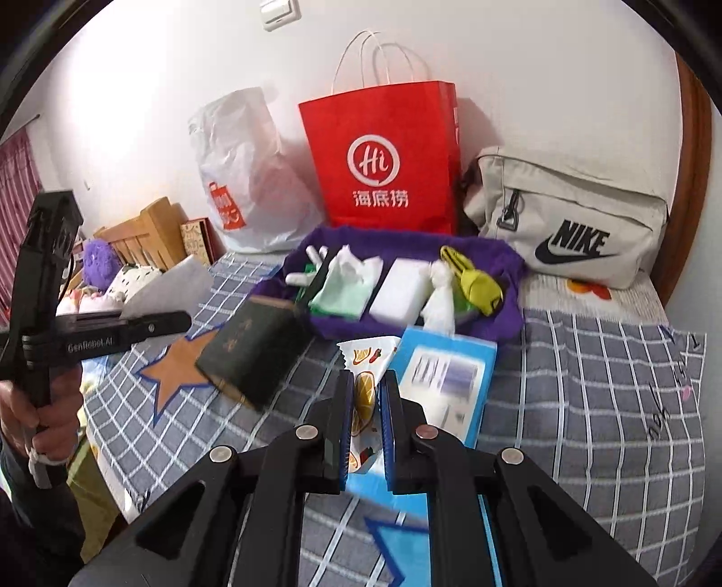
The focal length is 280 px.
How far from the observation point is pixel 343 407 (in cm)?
8.9

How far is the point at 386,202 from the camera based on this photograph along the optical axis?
1.408ft

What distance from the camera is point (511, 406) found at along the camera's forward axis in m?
0.24

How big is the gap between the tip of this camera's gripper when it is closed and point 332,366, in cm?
19.2

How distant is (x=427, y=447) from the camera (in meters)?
0.07

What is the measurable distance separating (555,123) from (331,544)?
637 millimetres

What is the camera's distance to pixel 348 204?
464mm

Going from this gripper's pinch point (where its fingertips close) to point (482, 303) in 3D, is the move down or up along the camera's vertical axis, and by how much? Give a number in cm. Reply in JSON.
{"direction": "up", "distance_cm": 4.1}

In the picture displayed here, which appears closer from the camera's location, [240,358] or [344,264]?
[240,358]

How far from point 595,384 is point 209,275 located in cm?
41.1

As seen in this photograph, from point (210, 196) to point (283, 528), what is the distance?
57.3 centimetres

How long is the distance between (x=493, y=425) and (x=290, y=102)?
25.72 inches

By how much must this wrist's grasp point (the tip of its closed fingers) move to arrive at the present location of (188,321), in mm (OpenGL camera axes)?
(-147, 25, -65)

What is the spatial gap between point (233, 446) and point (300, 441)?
0.809 ft

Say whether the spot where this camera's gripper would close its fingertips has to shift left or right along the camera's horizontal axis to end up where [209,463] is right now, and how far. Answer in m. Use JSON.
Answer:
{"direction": "left", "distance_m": 0.043}

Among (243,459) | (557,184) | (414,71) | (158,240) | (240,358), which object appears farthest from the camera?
(158,240)

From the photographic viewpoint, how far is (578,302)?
316 millimetres

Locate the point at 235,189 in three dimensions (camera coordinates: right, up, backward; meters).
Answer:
(-0.224, 0.201, -0.409)

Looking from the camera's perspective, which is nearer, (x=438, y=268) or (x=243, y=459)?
(x=243, y=459)

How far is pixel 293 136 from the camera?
1.672 feet

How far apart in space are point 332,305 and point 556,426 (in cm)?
29.9

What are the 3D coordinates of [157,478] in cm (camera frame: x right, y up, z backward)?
(-25.0, -20.5, -21.4)

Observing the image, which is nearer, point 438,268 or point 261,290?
point 438,268

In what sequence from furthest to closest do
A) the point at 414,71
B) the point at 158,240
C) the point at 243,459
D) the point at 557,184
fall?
1. the point at 158,240
2. the point at 414,71
3. the point at 557,184
4. the point at 243,459

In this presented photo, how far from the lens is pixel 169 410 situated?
11.41 inches

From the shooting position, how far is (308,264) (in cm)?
45.4

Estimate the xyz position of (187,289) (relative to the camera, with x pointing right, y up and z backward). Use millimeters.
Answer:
(-151, 15, -199)
